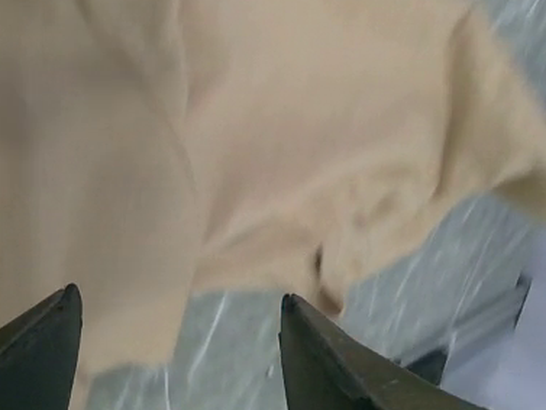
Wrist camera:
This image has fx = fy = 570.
Quick one: depth of the spot at pixel (x=35, y=60), in m? 0.217 metres.
From where this photo was taken, how far away is the spot at pixel (x=231, y=63), in m? 0.287 metres.
Tell me how far into the scene the spot at pixel (x=388, y=215) sits, measured from the camera. Use m. 0.451 metres.
Looking at this photo, what's the depth of the spot at pixel (x=467, y=19), in m? 0.400 metres.
So how far away from us is the spot at pixel (x=165, y=164) in this picture, in m? 0.274 metres.
So how far is the spot at pixel (x=35, y=60) from the spot at pixel (x=388, y=215), in m? 0.303 metres.
Which is farther out, the spot at pixel (x=71, y=119) or the spot at pixel (x=393, y=316)? The spot at pixel (x=393, y=316).
